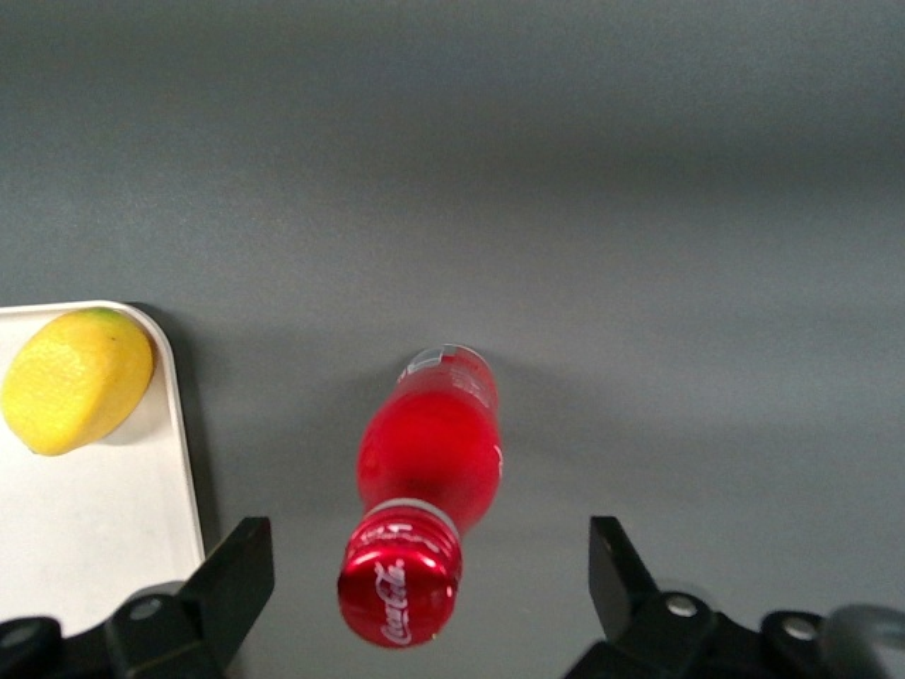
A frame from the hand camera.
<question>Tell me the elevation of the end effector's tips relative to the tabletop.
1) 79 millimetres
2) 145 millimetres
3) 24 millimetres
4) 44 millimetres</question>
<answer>2)</answer>
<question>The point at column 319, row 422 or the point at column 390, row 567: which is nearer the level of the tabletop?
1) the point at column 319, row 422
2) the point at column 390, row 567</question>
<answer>1)</answer>
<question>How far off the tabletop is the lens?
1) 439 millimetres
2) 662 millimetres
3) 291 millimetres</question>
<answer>3)</answer>
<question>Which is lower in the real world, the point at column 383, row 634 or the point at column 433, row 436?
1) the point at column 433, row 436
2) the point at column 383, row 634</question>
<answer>1)</answer>
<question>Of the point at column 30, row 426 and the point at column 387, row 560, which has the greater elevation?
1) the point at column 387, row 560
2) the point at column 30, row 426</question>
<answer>1)</answer>
